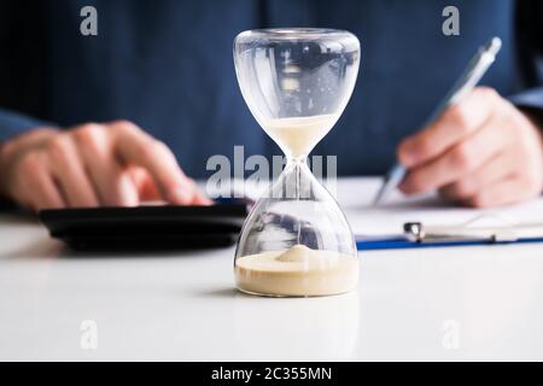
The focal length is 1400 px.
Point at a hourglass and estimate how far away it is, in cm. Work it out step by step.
Position in the image: (297, 199)
Opposite edges: (297, 28), (297, 296)
Apparent span = 296 - 28 = 268 px
Physical span: about 13.7 cm
Depth = focal length * physical span / apparent span = 1400 * 13.7 / 268 = 71.6 cm
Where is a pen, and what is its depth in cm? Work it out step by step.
Position in the image: (445, 103)
Opposite edges: (373, 204), (498, 37)
Apparent span = sqrt((498 - 373)^2 + (204 - 37)^2) = 209 px
Physical span: about 14.1 cm
Depth = focal length * physical span / apparent span = 1400 * 14.1 / 209 = 94.4 cm
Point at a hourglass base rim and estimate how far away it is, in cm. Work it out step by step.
Position in the image: (293, 296)
Opposite edges: (235, 287), (354, 290)
Apparent span = sqrt((354 - 235)^2 + (290 - 287)^2) = 119 px
Physical span: about 6.1 cm
Depth = focal length * physical span / apparent span = 1400 * 6.1 / 119 = 71.8 cm
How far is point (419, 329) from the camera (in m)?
0.665
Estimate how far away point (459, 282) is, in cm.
74.7
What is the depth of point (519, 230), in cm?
84.6
